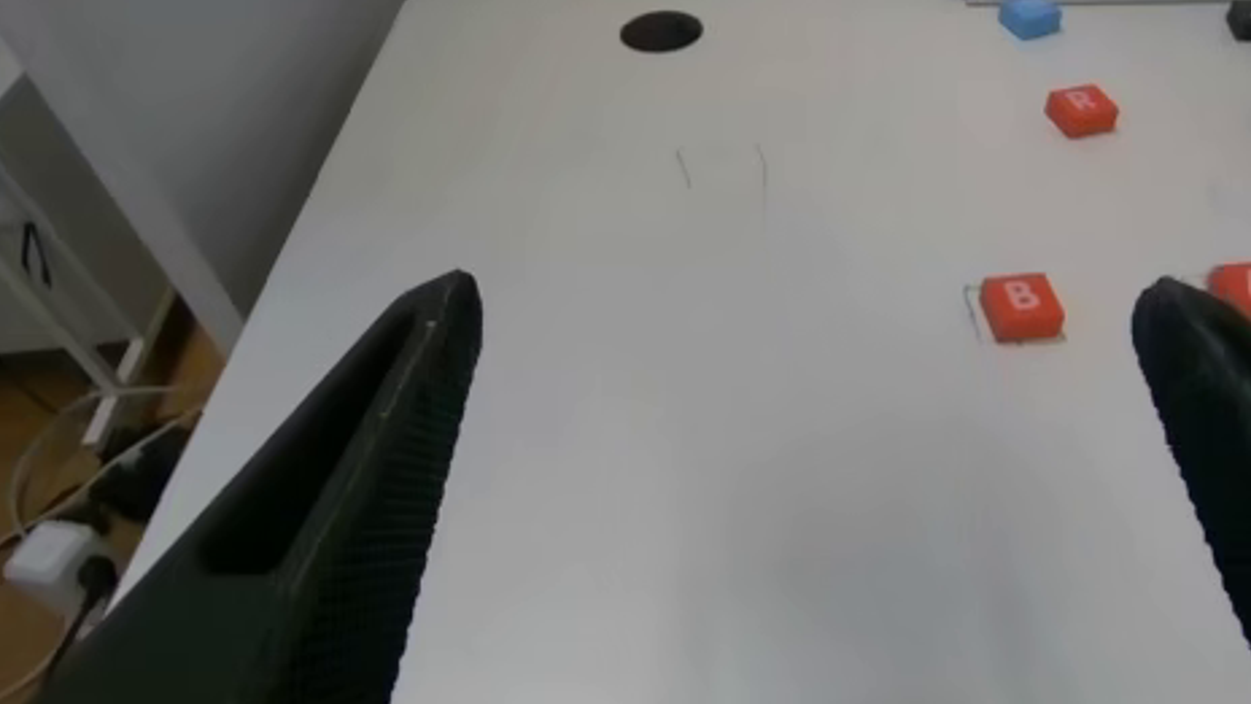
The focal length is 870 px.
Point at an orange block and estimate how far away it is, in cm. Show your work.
Position in the image: (1023, 306)
Edge pixels: (984, 313), (1061, 303)
Span in the image = √((1061 - 984)² + (313 - 303)²) = 78 px
Physical span ≈ 3.6 cm
Distance = focal length × physical span / span in the image = 870 × 3.6 / 78 = 40.2 cm
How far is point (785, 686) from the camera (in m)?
0.30
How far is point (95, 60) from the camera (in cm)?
42.3
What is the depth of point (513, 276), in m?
0.45
